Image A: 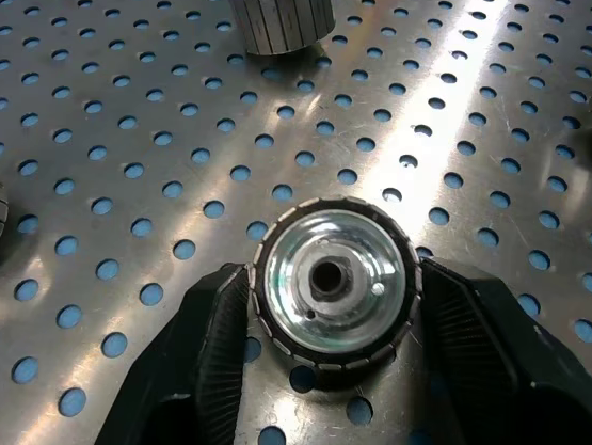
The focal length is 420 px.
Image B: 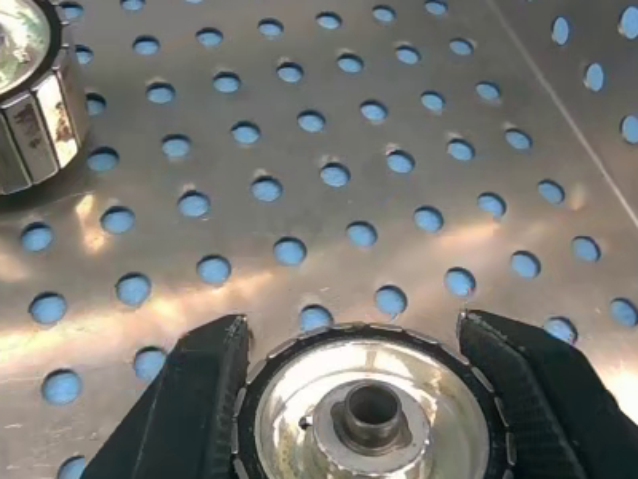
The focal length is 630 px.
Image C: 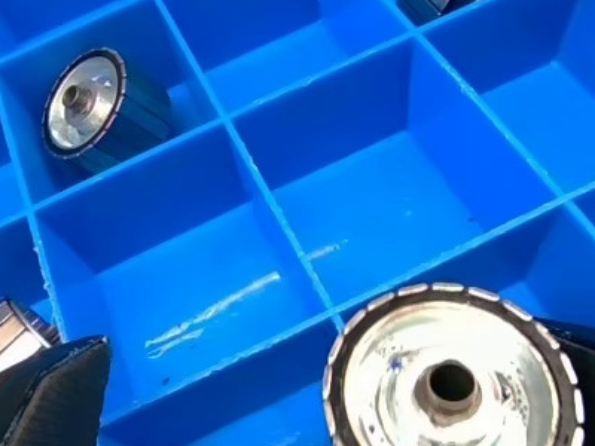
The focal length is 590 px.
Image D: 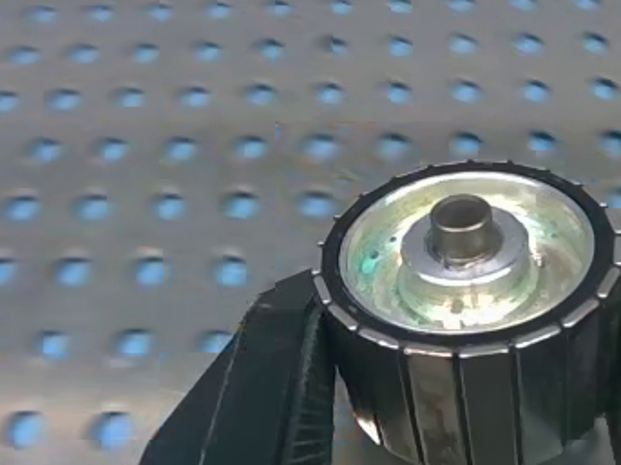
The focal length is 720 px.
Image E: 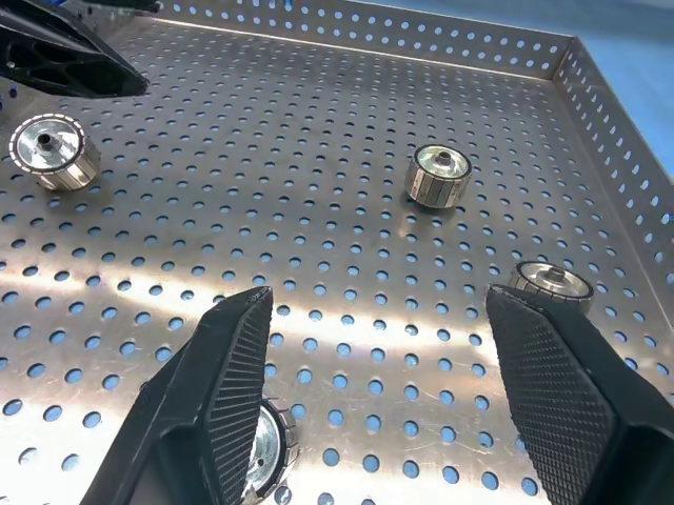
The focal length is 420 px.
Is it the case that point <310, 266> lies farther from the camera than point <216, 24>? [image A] no
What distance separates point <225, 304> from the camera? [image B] 13.3 cm
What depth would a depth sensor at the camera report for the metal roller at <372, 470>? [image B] 7.4 cm
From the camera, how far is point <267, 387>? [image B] 8.1 cm
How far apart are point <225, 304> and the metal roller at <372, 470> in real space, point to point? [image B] 6.7 cm
